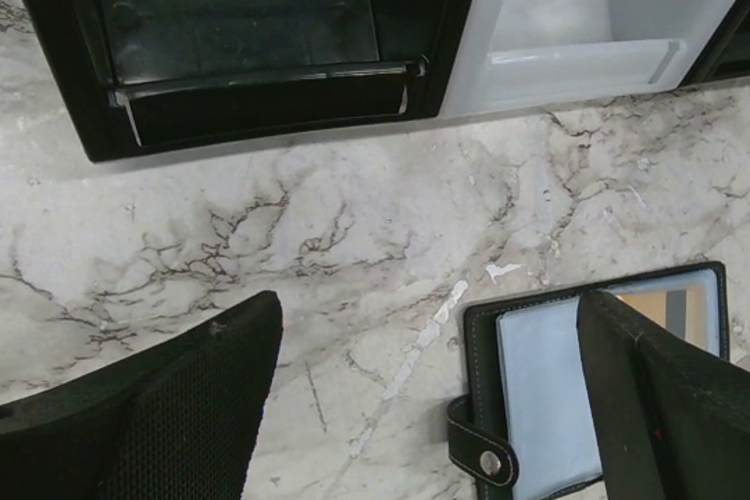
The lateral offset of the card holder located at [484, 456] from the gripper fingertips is 18 mm right.
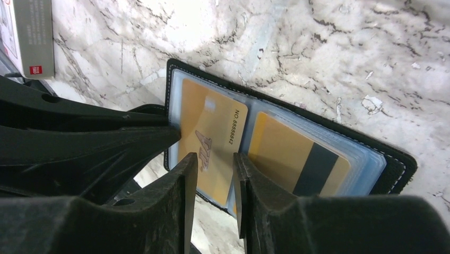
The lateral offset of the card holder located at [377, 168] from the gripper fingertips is 76 mm right.
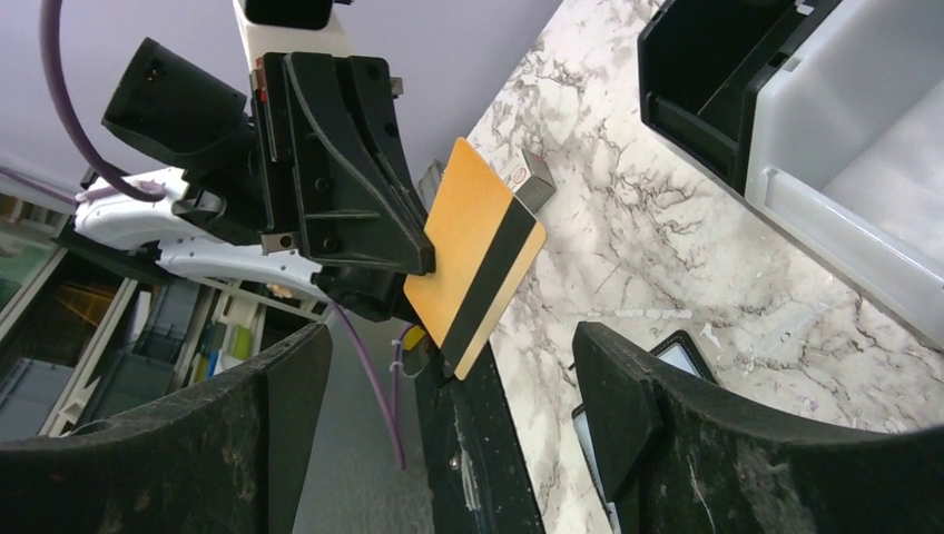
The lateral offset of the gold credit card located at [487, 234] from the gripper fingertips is 11 mm right.
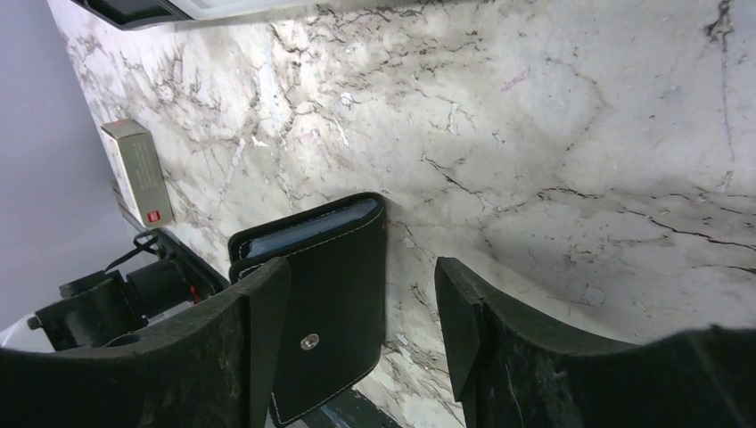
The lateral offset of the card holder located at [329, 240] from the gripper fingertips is 15 mm left.
